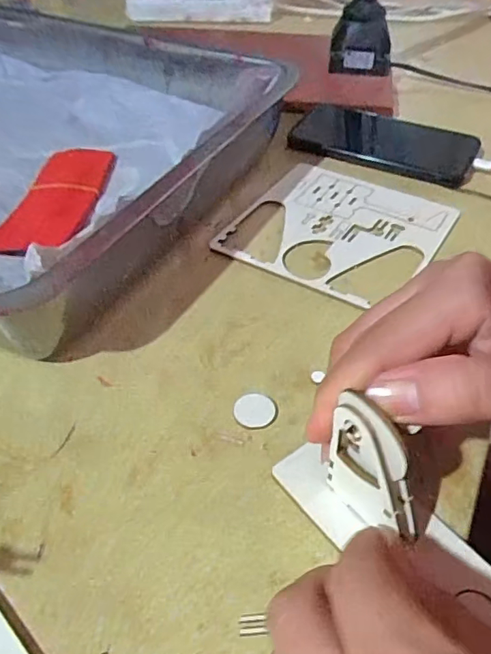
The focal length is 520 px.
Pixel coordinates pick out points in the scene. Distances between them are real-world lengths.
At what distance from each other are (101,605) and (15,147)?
411 millimetres

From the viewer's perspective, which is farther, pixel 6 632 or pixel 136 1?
pixel 136 1

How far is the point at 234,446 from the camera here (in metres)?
0.264

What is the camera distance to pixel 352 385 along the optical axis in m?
0.197

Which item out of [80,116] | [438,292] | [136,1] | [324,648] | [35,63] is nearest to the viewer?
[324,648]

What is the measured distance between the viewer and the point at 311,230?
0.394m

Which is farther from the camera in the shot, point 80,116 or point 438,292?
point 80,116

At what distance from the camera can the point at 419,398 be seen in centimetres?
17.9

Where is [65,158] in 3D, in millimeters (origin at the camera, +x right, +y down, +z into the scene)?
(-151, -141, 457)

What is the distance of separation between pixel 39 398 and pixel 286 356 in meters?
0.140

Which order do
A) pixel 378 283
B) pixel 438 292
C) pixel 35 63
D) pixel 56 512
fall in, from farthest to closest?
1. pixel 35 63
2. pixel 378 283
3. pixel 56 512
4. pixel 438 292

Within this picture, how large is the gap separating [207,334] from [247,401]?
0.197 feet

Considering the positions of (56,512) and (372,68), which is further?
(372,68)

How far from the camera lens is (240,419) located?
0.896 ft

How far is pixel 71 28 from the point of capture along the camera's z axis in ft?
1.738

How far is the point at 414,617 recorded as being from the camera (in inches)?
5.45

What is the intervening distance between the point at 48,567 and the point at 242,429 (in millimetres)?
109

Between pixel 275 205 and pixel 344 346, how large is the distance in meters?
0.229

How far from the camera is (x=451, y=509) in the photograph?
0.768ft

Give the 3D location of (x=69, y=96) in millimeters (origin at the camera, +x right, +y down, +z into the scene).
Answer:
(-167, -220, 526)

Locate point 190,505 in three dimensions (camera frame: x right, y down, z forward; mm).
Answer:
(-26, 85, 241)

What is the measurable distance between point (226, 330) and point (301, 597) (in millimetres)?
183

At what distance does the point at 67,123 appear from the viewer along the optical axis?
0.503 metres
